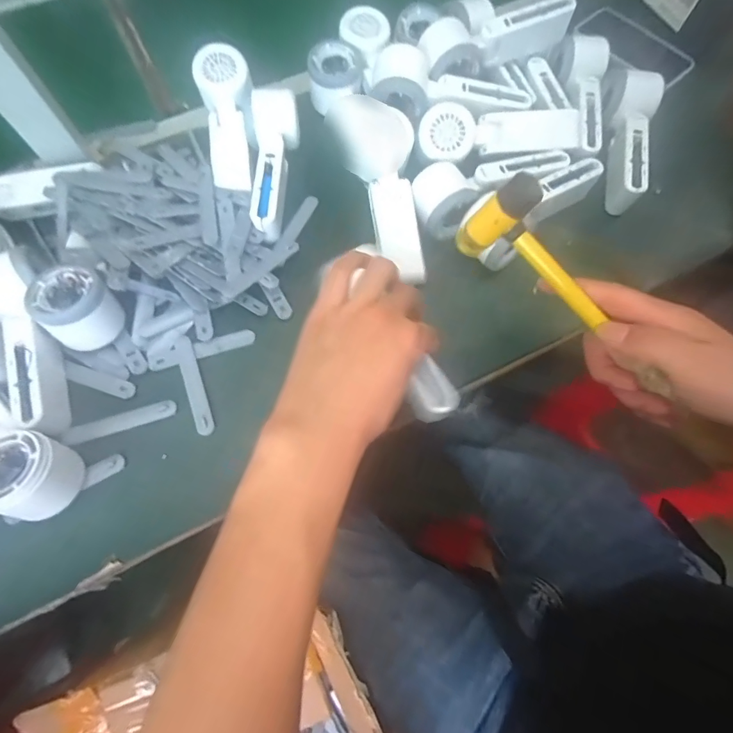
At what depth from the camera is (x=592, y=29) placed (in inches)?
21.71

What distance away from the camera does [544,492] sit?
52.1 centimetres

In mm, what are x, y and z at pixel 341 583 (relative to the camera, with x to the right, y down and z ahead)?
(-26, 229, 445)

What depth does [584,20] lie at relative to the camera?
1.803 ft

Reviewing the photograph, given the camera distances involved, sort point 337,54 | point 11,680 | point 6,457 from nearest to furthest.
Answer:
point 6,457, point 337,54, point 11,680

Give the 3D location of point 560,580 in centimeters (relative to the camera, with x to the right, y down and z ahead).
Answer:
(20.4, 22.5, 44.3)

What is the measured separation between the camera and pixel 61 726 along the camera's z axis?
45.2cm

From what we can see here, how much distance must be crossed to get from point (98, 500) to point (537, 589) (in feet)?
1.370

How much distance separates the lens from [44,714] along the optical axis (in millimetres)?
447

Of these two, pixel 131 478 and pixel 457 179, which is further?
pixel 457 179

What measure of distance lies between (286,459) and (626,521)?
0.443 metres

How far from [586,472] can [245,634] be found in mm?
466

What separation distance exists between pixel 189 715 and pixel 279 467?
0.112 m

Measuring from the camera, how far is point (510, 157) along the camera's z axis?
0.429 meters

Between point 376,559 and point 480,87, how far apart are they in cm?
51.8

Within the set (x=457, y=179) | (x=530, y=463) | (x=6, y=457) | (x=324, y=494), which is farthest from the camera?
(x=530, y=463)

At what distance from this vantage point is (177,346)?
15.02 inches

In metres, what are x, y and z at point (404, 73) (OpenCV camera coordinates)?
(0.039, -0.299, 0.430)

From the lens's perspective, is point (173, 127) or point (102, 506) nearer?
point (102, 506)

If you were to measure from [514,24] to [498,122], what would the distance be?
0.107 meters

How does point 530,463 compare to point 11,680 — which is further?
point 11,680

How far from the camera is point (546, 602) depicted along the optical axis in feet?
1.384

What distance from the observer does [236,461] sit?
0.375 meters
